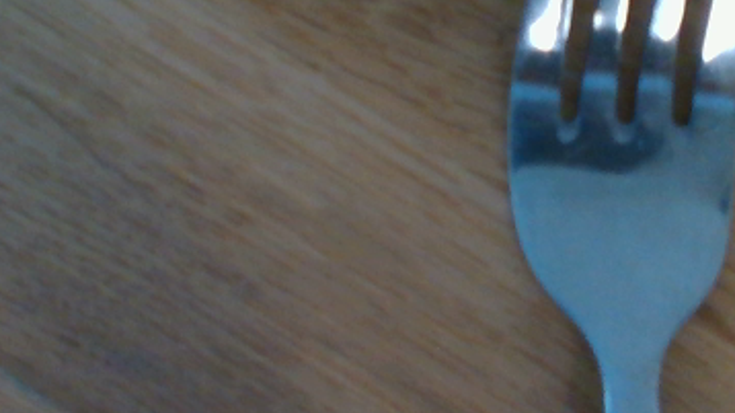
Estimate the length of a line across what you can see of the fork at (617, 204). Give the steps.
Actual span ≈ 2.5 cm
Opposite edges: (513, 192), (729, 217)
Apparent span = √((729 − 513)² + (217 − 192)²) = 217 px
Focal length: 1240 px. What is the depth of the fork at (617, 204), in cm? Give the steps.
Depth = focal length × actual span / apparent span = 1240 × 2.5 / 217 = 14.3 cm
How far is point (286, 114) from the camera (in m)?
0.15
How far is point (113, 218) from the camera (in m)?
0.15
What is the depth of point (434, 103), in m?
0.15
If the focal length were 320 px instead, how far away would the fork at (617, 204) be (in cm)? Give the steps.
Depth = focal length × actual span / apparent span = 320 × 2.5 / 217 = 3.7 cm
